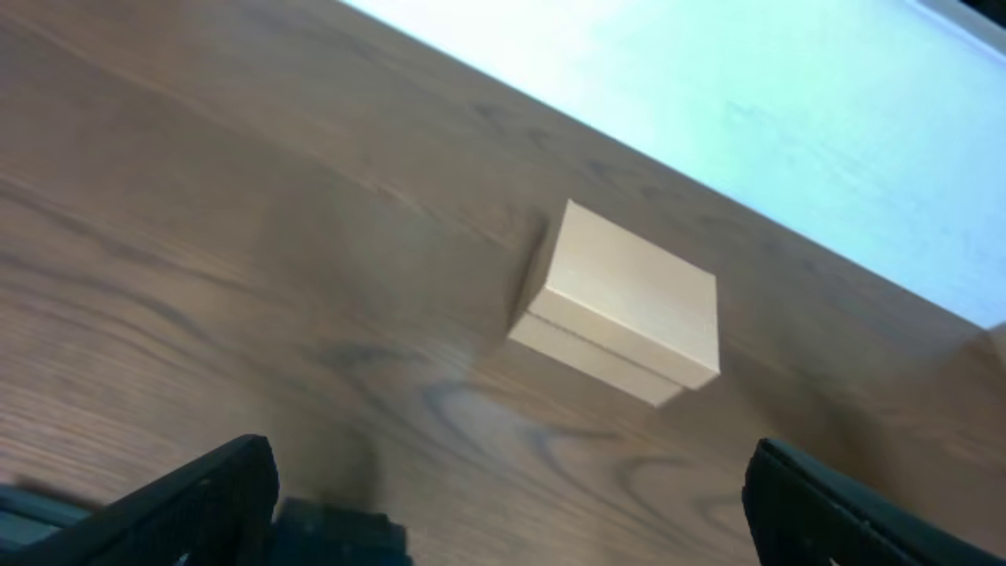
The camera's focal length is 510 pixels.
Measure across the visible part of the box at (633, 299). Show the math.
Actual size ≈ 15.8 cm
Edge pixels: (595, 376), (659, 248)
Apparent size = √((659 − 595)² + (376 − 248)²) = 143 px
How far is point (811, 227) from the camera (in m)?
0.930
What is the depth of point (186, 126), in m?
0.552
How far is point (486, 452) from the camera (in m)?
0.474
